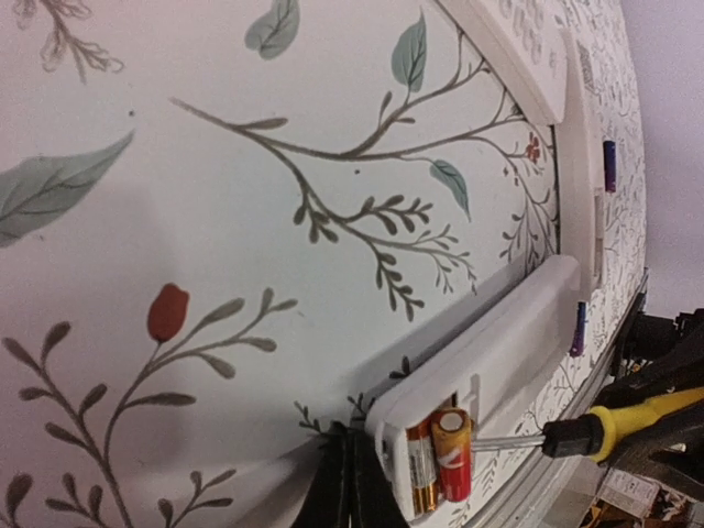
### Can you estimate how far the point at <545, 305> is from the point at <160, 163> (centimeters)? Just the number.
13.7

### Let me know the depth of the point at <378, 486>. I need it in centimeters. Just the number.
6.7

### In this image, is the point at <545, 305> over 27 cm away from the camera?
no

